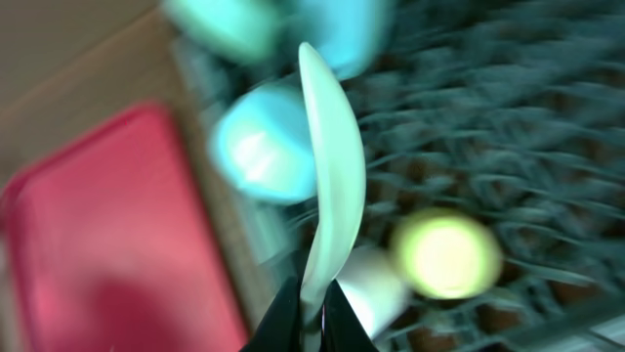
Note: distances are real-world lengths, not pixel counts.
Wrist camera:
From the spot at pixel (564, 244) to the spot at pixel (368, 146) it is 21cm.
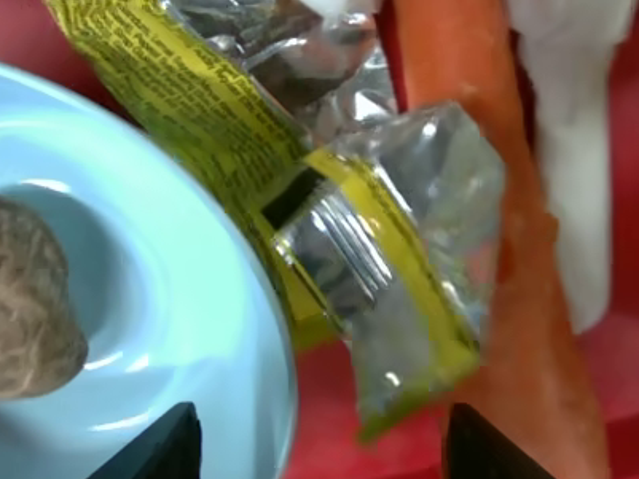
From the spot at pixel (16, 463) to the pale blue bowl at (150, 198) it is 9cm.
